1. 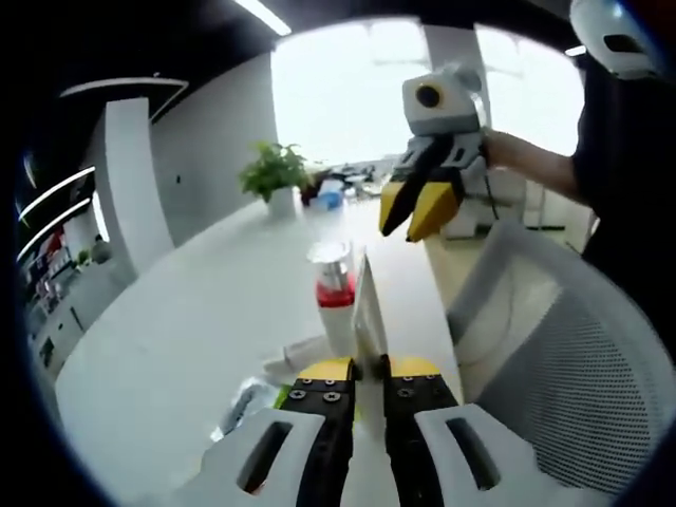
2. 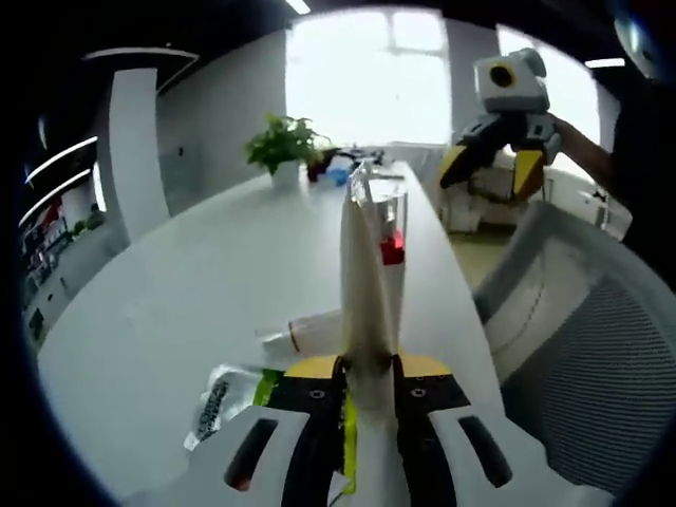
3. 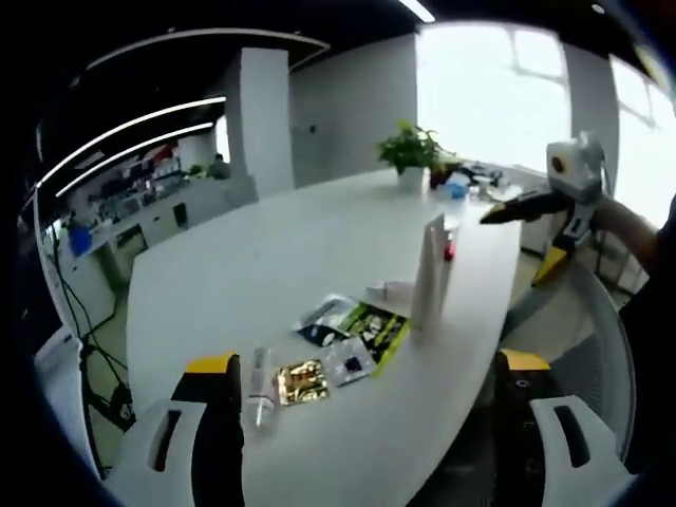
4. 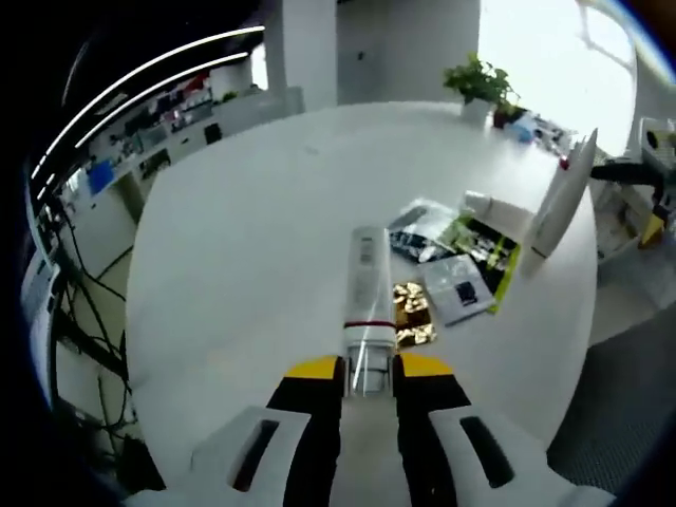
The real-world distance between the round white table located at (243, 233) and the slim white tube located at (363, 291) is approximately 210 millimetres.
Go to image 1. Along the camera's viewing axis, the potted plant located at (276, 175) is 903 millimetres out.
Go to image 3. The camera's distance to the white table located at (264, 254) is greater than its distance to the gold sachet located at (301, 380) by 305 millimetres.
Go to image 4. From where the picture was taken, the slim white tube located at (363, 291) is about 131 millimetres away.
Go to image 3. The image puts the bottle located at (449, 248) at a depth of 280 millimetres.
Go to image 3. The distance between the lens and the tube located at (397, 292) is 381 millimetres.
